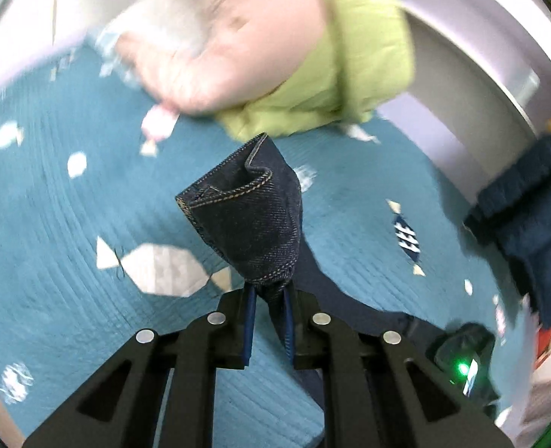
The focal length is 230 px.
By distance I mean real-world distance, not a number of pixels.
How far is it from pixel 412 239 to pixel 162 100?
1.928ft

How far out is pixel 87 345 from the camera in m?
0.179

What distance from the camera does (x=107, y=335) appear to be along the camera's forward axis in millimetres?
197

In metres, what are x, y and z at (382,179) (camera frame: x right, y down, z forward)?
(0.245, -0.101, 0.490)

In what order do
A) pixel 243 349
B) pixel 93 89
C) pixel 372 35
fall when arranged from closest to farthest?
pixel 243 349 < pixel 372 35 < pixel 93 89

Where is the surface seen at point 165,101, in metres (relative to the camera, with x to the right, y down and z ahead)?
(-0.217, -0.243, 0.381)

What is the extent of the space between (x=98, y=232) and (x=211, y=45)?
13.06 inches

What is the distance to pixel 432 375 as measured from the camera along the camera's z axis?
47 millimetres

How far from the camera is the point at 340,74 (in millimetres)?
344

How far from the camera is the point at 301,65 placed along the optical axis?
0.997 feet

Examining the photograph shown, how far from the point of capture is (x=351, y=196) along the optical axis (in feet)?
1.392

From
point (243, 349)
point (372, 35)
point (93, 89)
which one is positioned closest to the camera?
point (243, 349)

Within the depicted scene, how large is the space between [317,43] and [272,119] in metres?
0.167

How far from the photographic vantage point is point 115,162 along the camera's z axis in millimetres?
300

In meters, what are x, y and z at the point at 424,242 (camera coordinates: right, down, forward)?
(0.329, 0.043, 0.438)

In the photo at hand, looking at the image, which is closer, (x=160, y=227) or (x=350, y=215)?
(x=160, y=227)

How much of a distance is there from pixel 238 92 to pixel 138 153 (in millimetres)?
191

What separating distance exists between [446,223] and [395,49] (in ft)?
1.482

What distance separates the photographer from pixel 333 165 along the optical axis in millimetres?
452

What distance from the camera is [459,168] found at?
25.98 inches

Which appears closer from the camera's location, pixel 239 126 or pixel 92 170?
pixel 92 170

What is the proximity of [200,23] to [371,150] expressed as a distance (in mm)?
486
